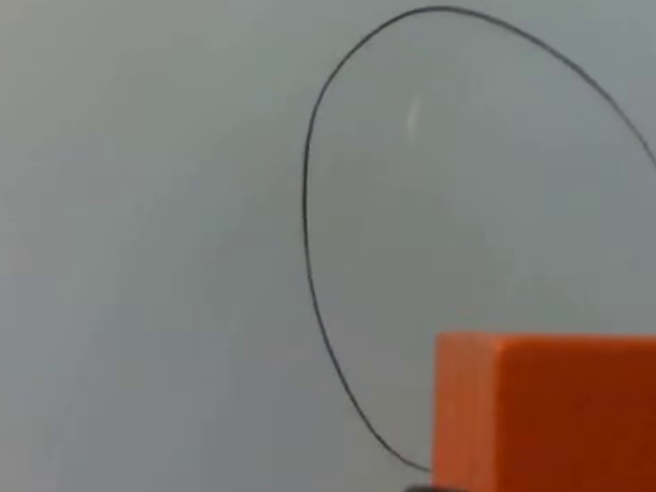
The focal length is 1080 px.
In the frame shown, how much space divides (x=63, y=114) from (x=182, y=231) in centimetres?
4.6

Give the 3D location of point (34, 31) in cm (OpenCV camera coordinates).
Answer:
(-8.1, -5.9, 29.9)

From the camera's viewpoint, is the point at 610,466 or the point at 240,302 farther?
the point at 240,302

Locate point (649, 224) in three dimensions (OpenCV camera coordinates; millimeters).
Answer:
(85, -6, 293)

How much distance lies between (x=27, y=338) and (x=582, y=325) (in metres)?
0.147

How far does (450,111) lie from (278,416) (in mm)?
95

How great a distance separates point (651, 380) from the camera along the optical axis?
99mm

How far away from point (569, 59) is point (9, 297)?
0.164 metres

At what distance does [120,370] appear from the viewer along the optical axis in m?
0.286

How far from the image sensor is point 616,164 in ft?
0.969

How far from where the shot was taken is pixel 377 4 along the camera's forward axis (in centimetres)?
30.1

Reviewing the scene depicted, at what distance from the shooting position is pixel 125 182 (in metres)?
0.293

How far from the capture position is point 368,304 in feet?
0.948

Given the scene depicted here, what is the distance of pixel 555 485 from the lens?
0.099 m

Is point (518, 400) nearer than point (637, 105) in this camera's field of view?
Yes

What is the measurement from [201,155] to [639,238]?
119 millimetres

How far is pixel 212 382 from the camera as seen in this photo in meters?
0.286

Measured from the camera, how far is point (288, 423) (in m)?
0.285

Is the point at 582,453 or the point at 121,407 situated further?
the point at 121,407

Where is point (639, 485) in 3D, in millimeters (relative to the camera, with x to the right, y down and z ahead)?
(28, 22, 99)
